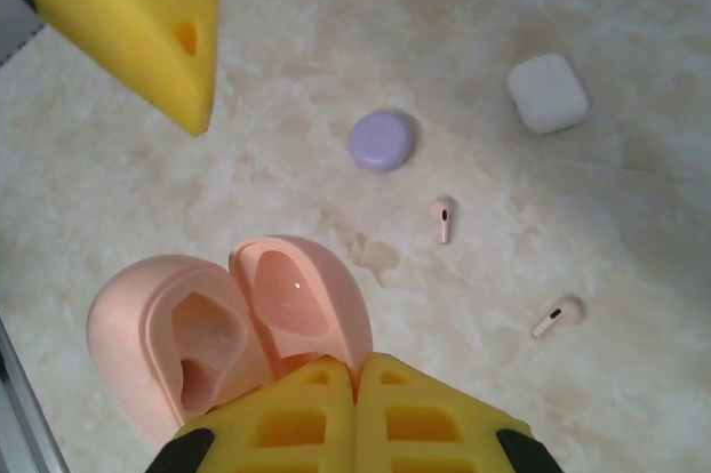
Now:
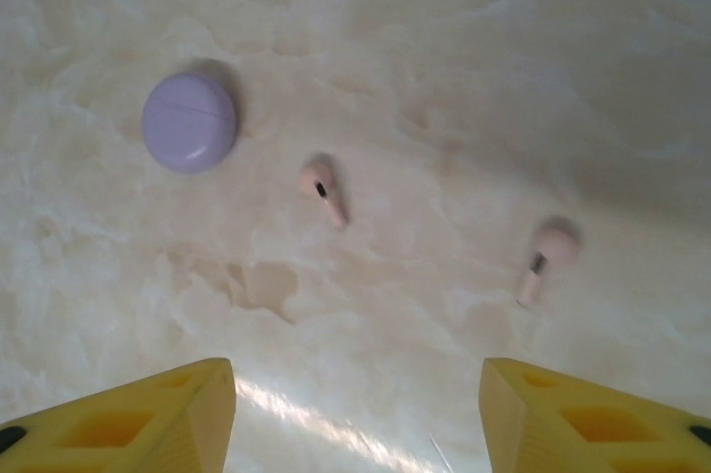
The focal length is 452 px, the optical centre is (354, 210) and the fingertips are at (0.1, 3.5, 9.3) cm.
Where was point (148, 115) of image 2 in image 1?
[359, 126]
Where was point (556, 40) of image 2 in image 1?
[619, 200]
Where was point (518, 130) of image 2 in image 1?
[575, 239]
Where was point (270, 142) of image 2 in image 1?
[422, 176]
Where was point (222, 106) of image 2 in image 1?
[406, 143]
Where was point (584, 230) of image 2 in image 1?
[589, 310]
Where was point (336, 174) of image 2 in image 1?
[454, 213]
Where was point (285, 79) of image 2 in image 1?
[448, 146]
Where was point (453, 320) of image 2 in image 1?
[486, 328]
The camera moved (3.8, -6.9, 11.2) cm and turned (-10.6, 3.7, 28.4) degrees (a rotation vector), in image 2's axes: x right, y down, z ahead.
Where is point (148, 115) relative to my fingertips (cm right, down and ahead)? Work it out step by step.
Match in image 1: (359, 126)
Lens distortion: small
Without the rotation = (359, 126) rotated by (10.6, -3.7, -28.4) degrees = (266, 54)
Parallax in x = 266 - 148 = 118 px
Pixels from centre = 266 - 354 = -88 px
Depth = (focal length * move right - pixels from centre * move ahead) / parallax = (452 * 3.8 - (-88) * 11.2) / 118 = (1717.6 - (-985.6)) / 118 = 2703.2 / 118 = 22.9 cm
Right of the camera = (x - centre x) * depth / focal length = (148 - 354) * 22.9 / 452 = -10.4 cm
Down from the camera = (y - centre y) * depth / focal length = (115 - 210) * 22.9 / 452 = -4.8 cm
From the fingertips = (right, down, depth) - fingertips = (-10.4, -4.8, 22.9) - (0.1, 3.5, 9.3) = (-10.5, -8.3, 13.6) cm
Between the fingers? no
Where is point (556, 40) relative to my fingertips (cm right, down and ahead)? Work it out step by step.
Match in image 1: (619, 200)
Lens distortion: small
Without the rotation = (619, 200) rotated by (10.6, -3.7, -28.4) degrees = (536, -1)
Parallax in y = -1 - 40 = -41 px
Pixels from centre = -1 - 210 = -211 px
Depth = (focal length * move down - pixels from centre * move ahead) / parallax = (452 * (-6.9) - (-211) * 11.2) / (-41) = (-3118.8 - (-2363.2)) / (-41) = -755.6 / (-41) = 18.4 cm
Right of the camera = (x - centre x) * depth / focal length = (556 - 354) * 18.4 / 452 = 8.2 cm
Down from the camera = (y - centre y) * depth / focal length = (40 - 210) * 18.4 / 452 = -6.9 cm
From the fingertips = (right, down, depth) - fingertips = (8.2, -6.9, 18.4) - (0.1, 3.5, 9.3) = (8.1, -10.4, 9.1) cm
Between the fingers? no
